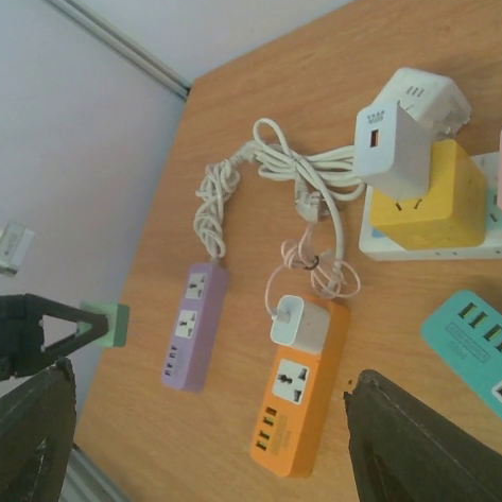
[request] To reach the orange power strip at pixel (x=287, y=438), which way would the teal power strip at pixel (x=501, y=363) need to slide across the image, right or left?
[reply] Left.
[request] Say right or left: where are the gripper jaws relative to the white charger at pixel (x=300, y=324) in the photo?
[reply] Left.
[request] in the frame, does the orange power strip at pixel (x=287, y=438) sit left or right of the yellow cube adapter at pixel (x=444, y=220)?
[reply] Left.
[request] For the teal power strip at pixel (x=501, y=363) to reach the yellow cube adapter, which vertical direction in the image does it need to move?
[reply] Up.
[request] As seen in the frame, should the white charger be carried up or down to reach the orange power strip at pixel (x=287, y=438)?
[reply] Down.
[request] With a forward move of 10 centimeters, do the fingertips end up short of where they'd be level with the white charger? (Y/N)
[reply] Y.
